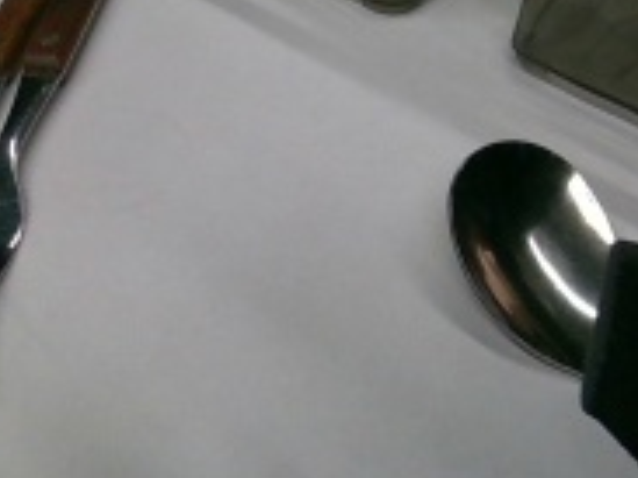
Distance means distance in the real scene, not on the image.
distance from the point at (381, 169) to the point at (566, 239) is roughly 5 cm
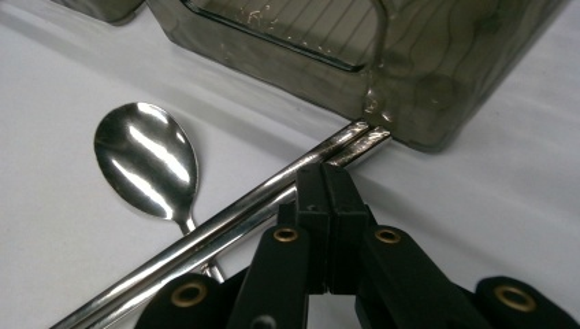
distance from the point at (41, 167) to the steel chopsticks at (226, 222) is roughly 11 cm
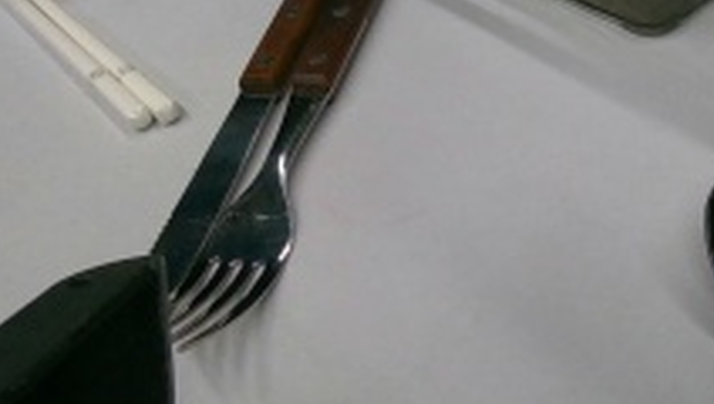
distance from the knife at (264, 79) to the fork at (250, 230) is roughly 6 cm
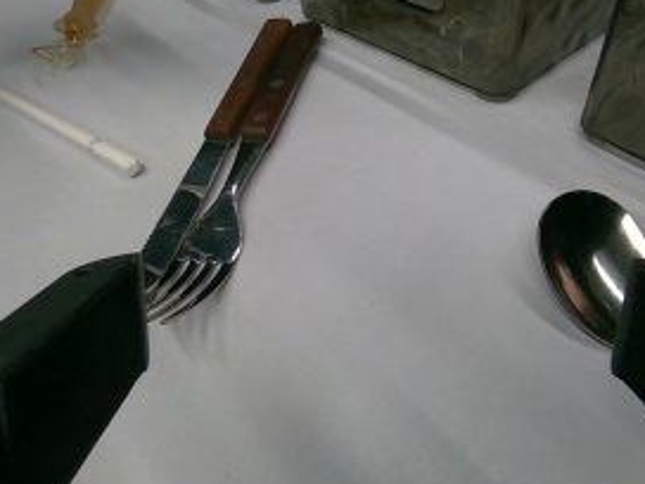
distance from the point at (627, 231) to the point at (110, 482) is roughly 17 cm
